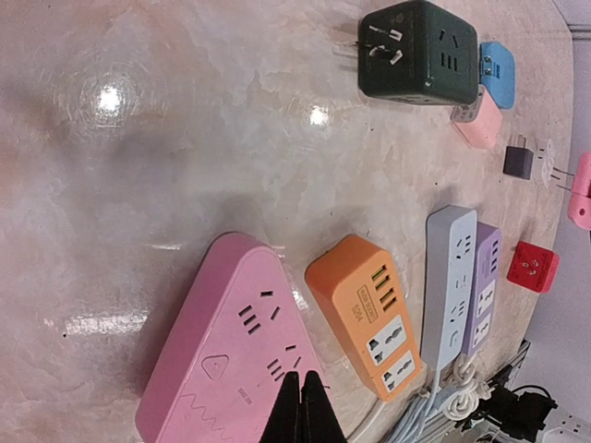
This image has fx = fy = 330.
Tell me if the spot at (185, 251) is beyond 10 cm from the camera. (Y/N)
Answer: Y
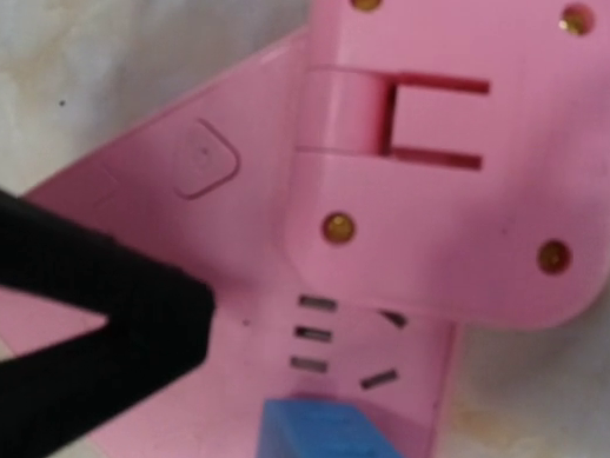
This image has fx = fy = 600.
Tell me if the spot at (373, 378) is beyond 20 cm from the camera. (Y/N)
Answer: N
